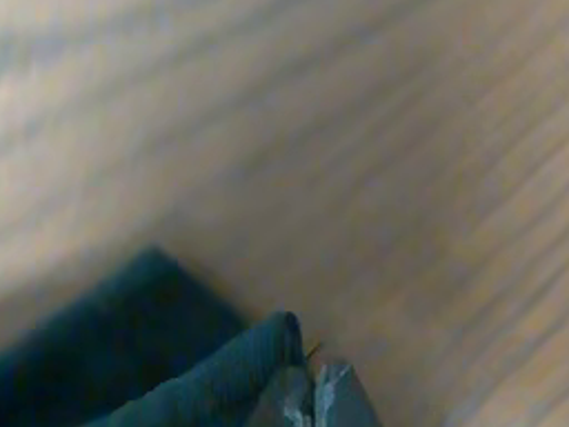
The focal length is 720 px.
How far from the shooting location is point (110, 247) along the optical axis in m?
0.175

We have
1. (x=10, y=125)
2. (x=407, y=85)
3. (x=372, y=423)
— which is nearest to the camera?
(x=372, y=423)

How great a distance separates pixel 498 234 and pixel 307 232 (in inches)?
1.65

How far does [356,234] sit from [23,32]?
102 mm

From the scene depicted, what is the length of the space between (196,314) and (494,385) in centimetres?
6.7

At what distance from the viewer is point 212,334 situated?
0.166 metres

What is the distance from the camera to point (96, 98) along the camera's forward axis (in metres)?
0.180

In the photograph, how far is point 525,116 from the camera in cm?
15.5

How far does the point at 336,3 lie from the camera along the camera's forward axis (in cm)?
16.8

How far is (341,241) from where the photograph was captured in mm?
162

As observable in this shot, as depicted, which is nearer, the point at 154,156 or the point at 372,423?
the point at 372,423

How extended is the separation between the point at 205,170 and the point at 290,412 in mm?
98

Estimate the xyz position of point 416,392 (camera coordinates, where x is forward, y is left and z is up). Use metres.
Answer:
(0.154, -0.028, -0.037)

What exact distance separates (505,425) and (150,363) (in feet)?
0.259

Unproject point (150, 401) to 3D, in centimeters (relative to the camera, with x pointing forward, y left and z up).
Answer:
(16.9, 3.0, -4.2)

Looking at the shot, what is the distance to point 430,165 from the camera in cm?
15.9

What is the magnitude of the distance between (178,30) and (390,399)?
0.328 ft

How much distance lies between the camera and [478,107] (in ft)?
0.516

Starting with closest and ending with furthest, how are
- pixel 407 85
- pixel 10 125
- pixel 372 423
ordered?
pixel 372 423
pixel 407 85
pixel 10 125

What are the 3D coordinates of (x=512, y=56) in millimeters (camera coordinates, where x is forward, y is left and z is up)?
(157, -51, 35)

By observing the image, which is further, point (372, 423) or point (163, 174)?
point (163, 174)

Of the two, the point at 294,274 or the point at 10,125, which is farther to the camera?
the point at 10,125

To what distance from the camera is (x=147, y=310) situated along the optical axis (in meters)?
0.171
